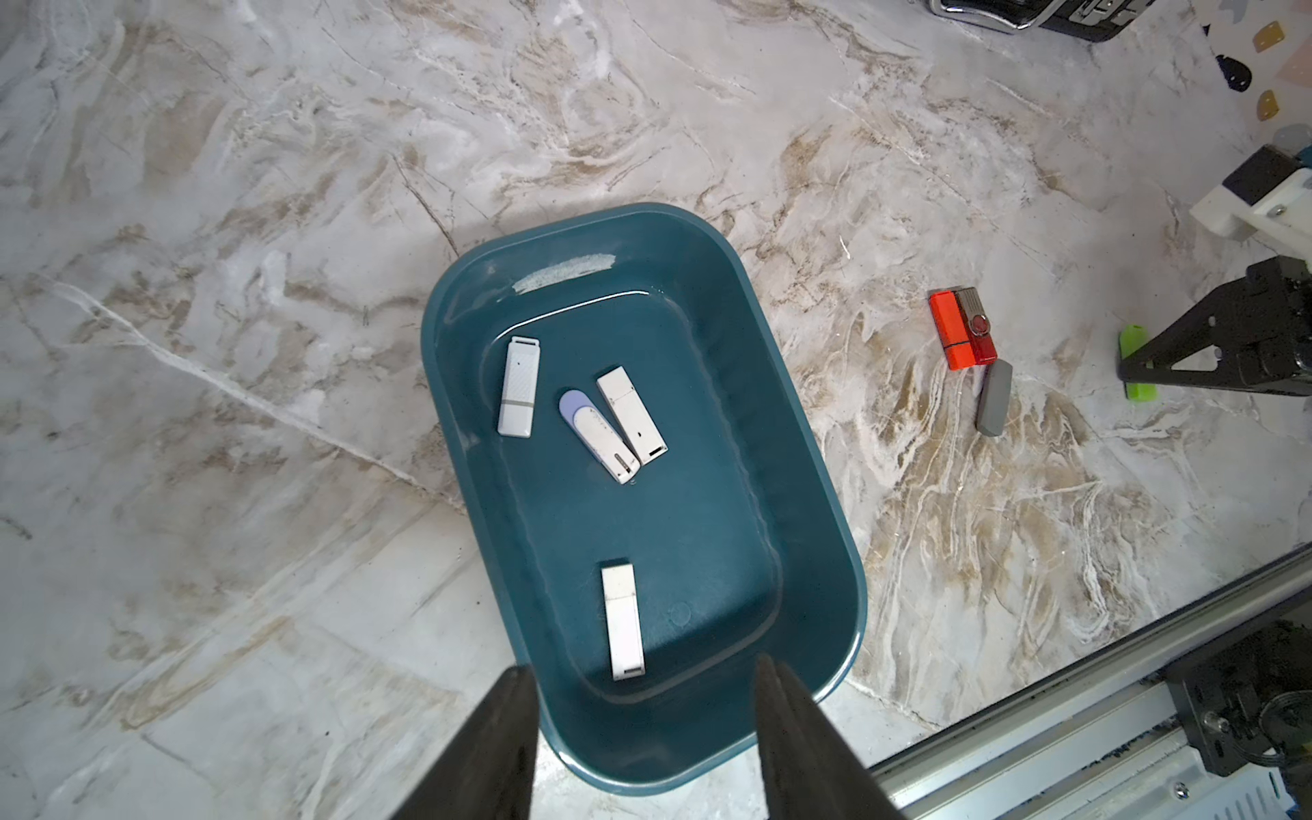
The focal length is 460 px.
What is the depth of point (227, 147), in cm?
26.2
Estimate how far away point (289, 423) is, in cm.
24.5
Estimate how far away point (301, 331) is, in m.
0.254
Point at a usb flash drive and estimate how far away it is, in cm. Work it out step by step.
Location: (617, 388)
Edges: (607, 372), (654, 458)
Span in pixels = √((654 - 607)² + (458 - 372)²) = 98 px
Actual span ≈ 5.6 cm
Depth = focal length · actual span / span in pixels = 460 · 5.6 / 98 = 26.3 cm
